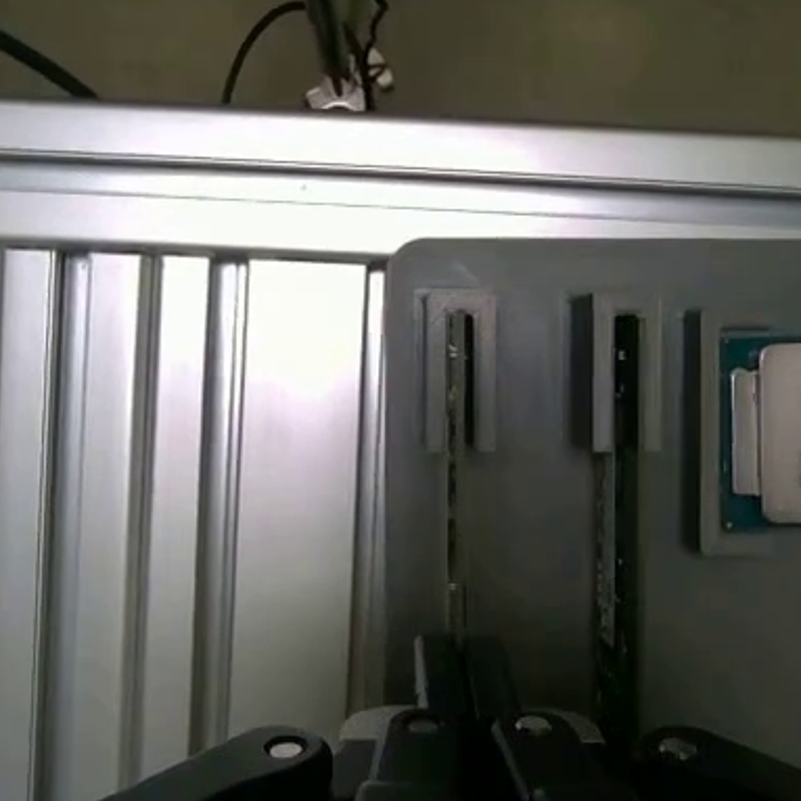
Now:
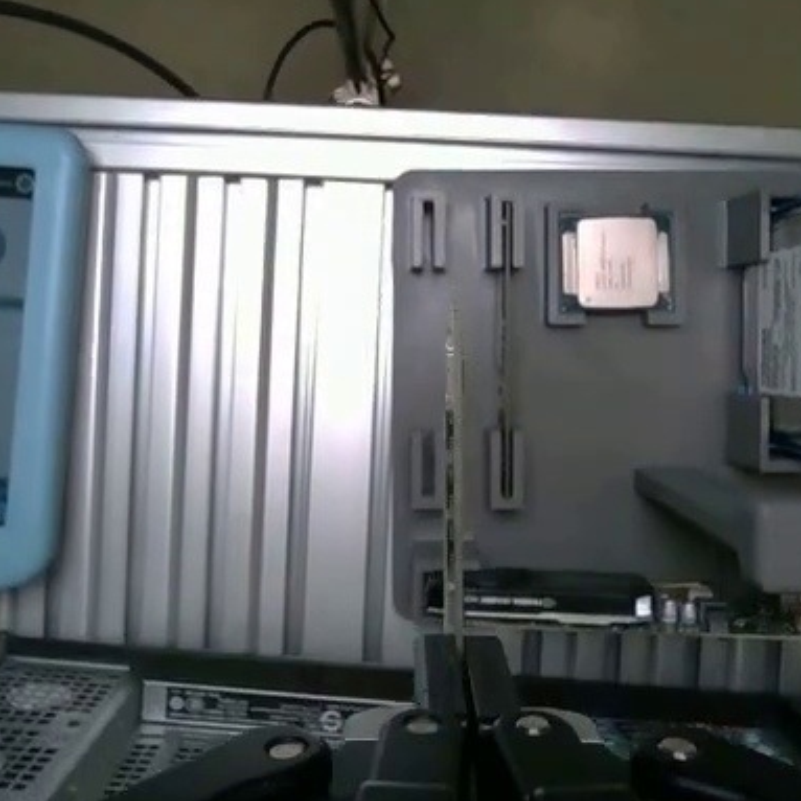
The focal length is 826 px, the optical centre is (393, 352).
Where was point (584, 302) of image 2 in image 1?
[774, 512]
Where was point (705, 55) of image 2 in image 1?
[751, 52]
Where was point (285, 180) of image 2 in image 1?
[175, 256]
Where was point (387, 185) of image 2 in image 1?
[376, 264]
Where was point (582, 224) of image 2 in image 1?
[770, 356]
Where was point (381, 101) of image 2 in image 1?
[369, 105]
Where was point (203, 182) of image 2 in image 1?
[17, 259]
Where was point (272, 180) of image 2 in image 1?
[151, 256]
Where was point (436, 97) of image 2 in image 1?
[434, 99]
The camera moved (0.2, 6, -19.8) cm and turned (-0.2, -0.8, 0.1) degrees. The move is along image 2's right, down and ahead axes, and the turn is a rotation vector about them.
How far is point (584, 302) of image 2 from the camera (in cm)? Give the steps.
In image 1: (774, 512)
Lens distortion: small
Without the rotation = (774, 512) rotated by (0.2, 0.8, -0.1) degrees = (788, 509)
Parallax in y = 509 − 302 = 207 px
Pixels from centre = 509 − 352 = 157 px
Depth = (focal length × move down − pixels from centre × move ahead) / parallax = (826 × 6 − 157 × (-19.8)) / 207 = (4956 − (-3108.6)) / 207 = 8064.6 / 207 = 39.0 cm
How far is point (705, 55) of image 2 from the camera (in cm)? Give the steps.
In image 1: (751, 52)
Lens distortion: small
Without the rotation = (751, 52) rotated by (0.2, 0.8, -0.1) degrees = (765, 46)
Parallax in x = 765 − 705 = 60 px
Pixels from centre = 765 − 393 = 372 px
Depth = (focal length × move right − pixels from centre × move ahead) / parallax = (826 × 0.2 − 372 × (-19.8)) / 60 = (165.2 − (-7365.6)) / 60 = 7530.8 / 60 = 125.5 cm
